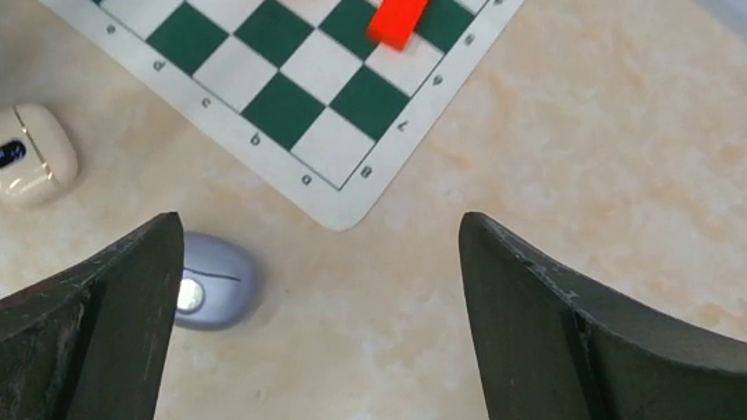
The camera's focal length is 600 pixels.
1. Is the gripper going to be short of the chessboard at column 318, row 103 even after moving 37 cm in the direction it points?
nope
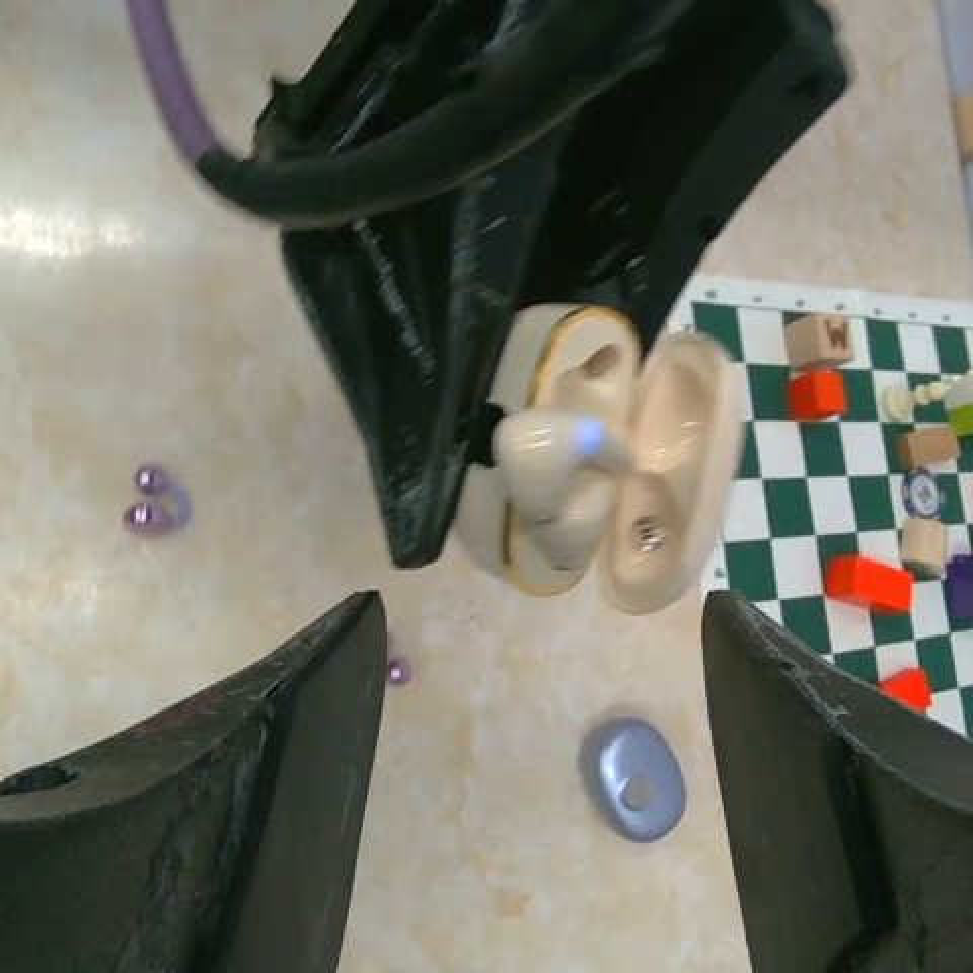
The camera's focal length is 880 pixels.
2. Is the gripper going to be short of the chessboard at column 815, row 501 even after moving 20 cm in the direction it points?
yep
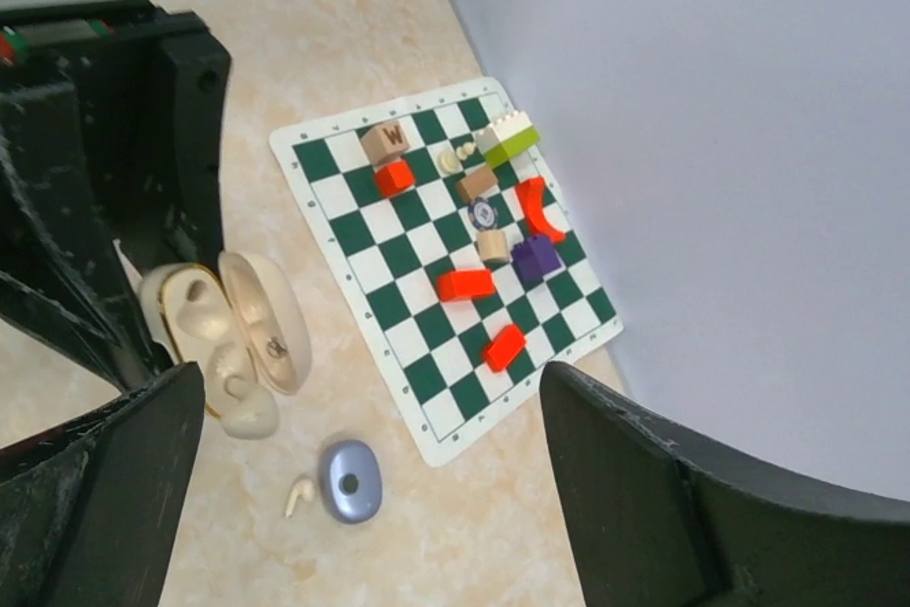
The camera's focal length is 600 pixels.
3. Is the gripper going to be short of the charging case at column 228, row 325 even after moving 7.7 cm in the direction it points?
nope
